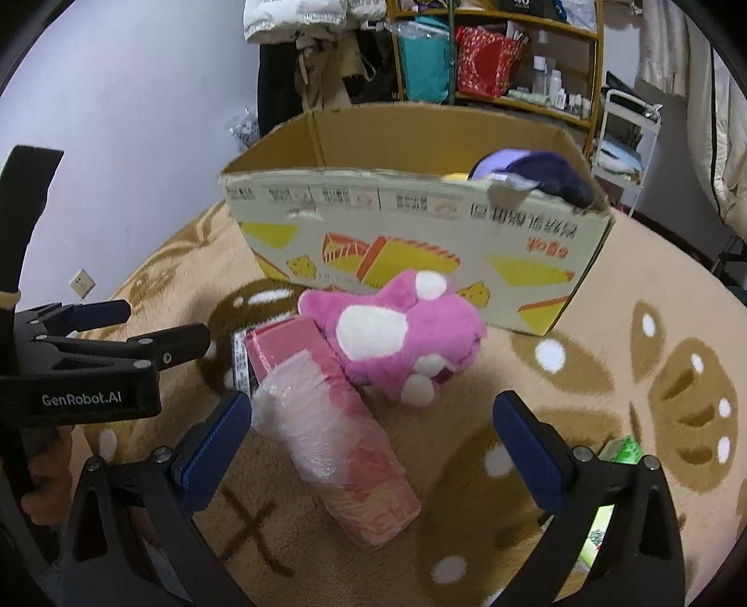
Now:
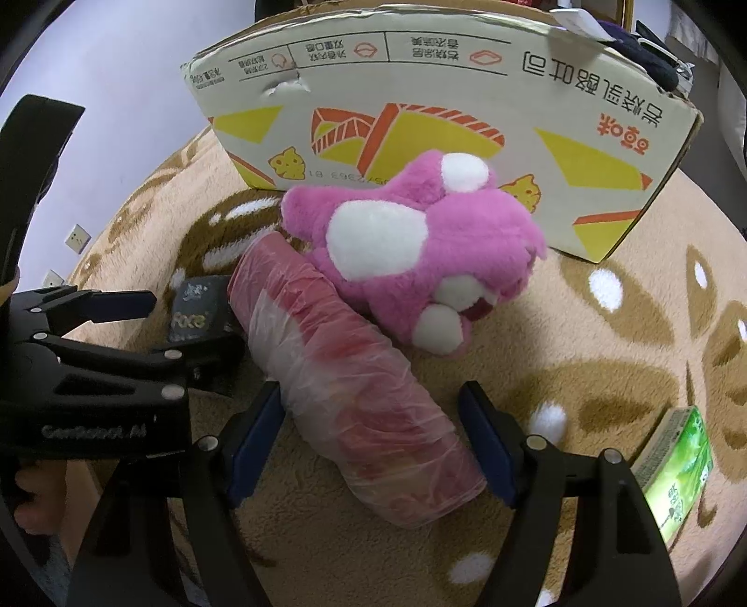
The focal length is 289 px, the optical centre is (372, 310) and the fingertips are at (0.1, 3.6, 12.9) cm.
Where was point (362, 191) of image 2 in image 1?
[361, 297]
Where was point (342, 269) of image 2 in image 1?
[348, 352]
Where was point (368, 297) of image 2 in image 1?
[367, 371]
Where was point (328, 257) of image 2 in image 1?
[337, 344]
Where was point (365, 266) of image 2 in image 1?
[365, 350]
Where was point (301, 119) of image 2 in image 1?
[315, 238]
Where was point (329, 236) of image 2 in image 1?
[339, 329]
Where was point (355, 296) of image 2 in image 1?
[358, 371]
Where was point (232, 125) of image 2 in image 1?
[259, 232]
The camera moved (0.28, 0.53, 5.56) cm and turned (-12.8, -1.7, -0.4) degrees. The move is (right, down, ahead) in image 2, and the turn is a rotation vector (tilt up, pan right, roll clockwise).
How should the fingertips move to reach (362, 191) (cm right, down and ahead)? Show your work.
In image 1: (361, 297)
Lens distortion: too large to triangulate
Depth ~ 11.6 cm
Right of the camera ~ -0.4 cm
Down from the camera ~ -5.0 cm
From the fingertips = (right, down, depth) - fingertips = (-0.4, -5.0, 11.6) - (0.1, 3.6, 12.9) = (-0.5, -8.6, -1.3) cm
If I closed now, would that point be between the fingertips? no
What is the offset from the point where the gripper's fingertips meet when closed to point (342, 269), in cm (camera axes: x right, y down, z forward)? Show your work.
In image 1: (348, 352)
Lens distortion: too large to triangulate
Depth ~ 11.4 cm
Right of the camera = (x - centre x) * depth / focal length = (342 - 372) * 11.4 / 289 = -1.2 cm
Down from the camera = (y - centre y) * depth / focal length = (269 - 310) * 11.4 / 289 = -1.6 cm
From the fingertips = (right, down, depth) - fingertips = (-1.2, -1.6, 11.4) - (0.1, 3.6, 12.9) = (-1.3, -5.2, -1.5) cm
If I closed now, would that point be between the fingertips? no
